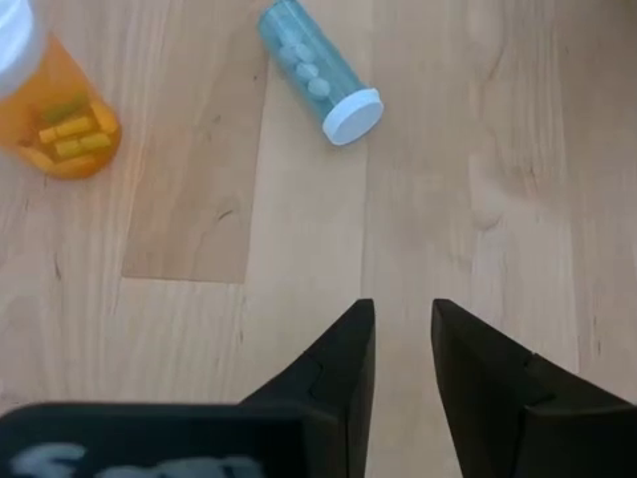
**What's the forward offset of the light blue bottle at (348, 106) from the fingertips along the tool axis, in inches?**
3.1 inches.

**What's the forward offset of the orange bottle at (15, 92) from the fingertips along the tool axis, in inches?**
1.2 inches.

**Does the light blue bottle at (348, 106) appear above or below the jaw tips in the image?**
Above.

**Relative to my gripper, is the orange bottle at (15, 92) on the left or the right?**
Left.

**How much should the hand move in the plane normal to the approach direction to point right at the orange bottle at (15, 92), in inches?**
4.2 inches left, 2.1 inches up.

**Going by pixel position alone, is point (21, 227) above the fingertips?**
Yes.

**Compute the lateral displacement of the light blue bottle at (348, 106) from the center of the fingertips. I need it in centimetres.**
1.5 centimetres left.

